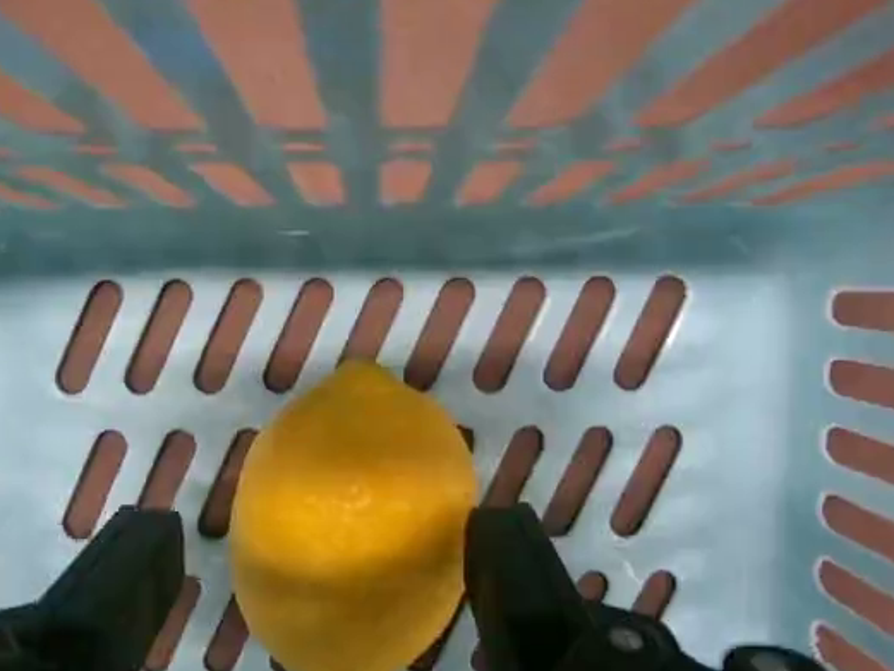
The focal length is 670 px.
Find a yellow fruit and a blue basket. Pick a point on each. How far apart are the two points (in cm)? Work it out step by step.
Yellow fruit: at (352, 531), depth ≈ 14.9 cm
Blue basket: at (7, 392), depth ≈ 20.6 cm
Difference in the image plane ≈ 11.2 cm
Depth difference = 20.6 − 14.9 = 5.7 cm
Straight-line distance = √(difference in the image plane² + depth difference²) = √(11.2² + 5.7²) = 12.6 cm
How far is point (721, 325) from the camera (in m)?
0.204
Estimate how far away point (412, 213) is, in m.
0.193
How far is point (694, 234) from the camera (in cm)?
20.1
